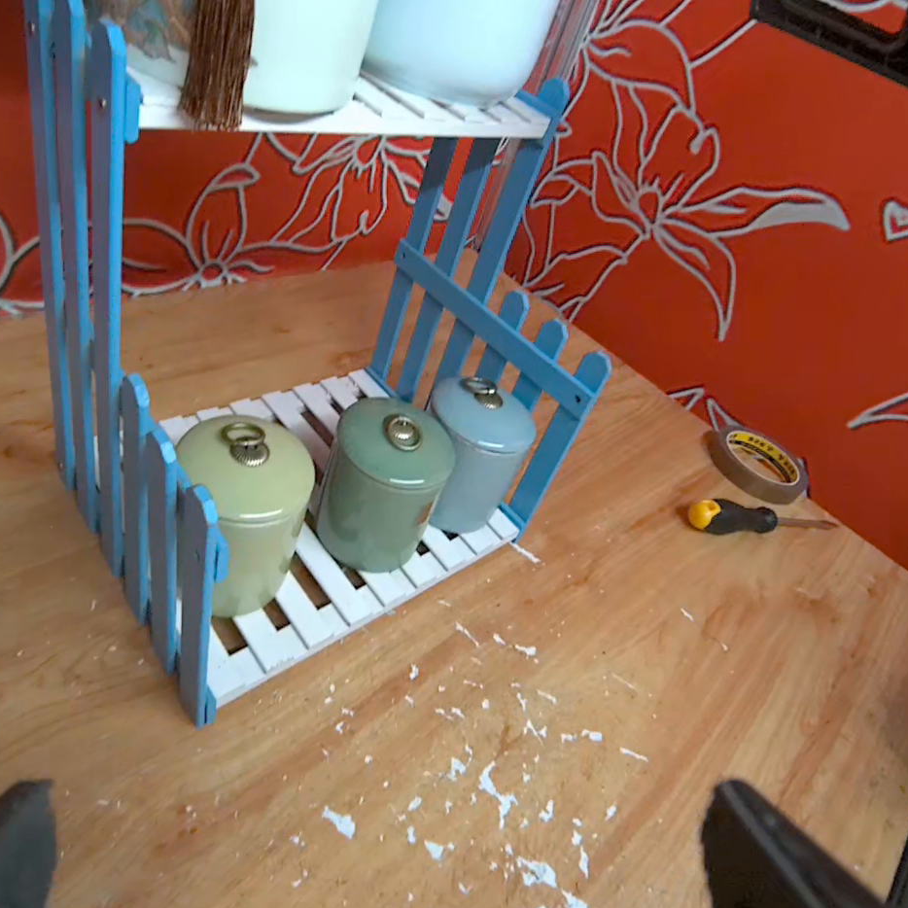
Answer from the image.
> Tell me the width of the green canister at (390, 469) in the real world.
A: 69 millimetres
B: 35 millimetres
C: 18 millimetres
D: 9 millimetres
A
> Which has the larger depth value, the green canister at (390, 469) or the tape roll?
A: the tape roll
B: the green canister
A
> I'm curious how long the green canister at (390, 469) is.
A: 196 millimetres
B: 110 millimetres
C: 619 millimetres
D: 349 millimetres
B
